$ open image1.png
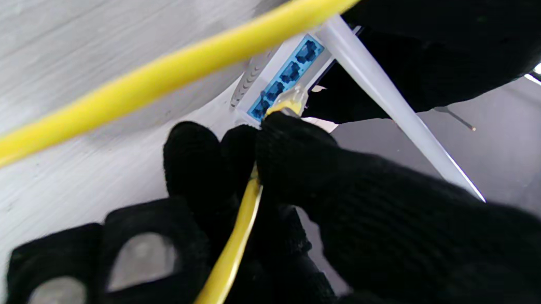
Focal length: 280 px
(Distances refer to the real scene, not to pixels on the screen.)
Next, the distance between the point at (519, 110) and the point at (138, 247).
Best guess: 94.8 cm.
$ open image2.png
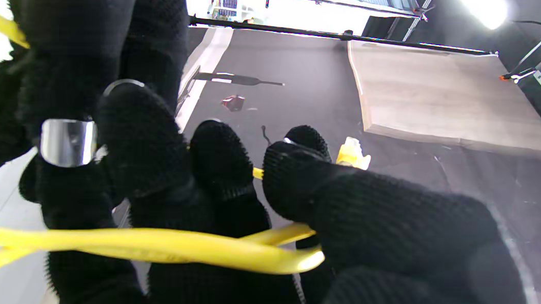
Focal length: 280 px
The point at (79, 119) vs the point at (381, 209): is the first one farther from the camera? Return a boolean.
true
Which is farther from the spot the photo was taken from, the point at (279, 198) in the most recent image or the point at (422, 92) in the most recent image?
My answer is the point at (422, 92) in the most recent image.
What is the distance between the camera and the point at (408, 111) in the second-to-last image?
Approximately 17.2 cm.
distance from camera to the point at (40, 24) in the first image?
It's roughly 10.3 cm from the lens.
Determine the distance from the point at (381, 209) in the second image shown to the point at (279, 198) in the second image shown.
That's roughly 3.1 cm.
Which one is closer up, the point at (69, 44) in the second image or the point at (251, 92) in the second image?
The point at (69, 44) in the second image, I think.
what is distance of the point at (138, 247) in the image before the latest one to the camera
6.4 cm.
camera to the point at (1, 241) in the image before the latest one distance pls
The depth is 15.8 cm.
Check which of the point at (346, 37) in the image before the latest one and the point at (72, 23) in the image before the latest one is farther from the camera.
The point at (346, 37) in the image before the latest one is more distant.
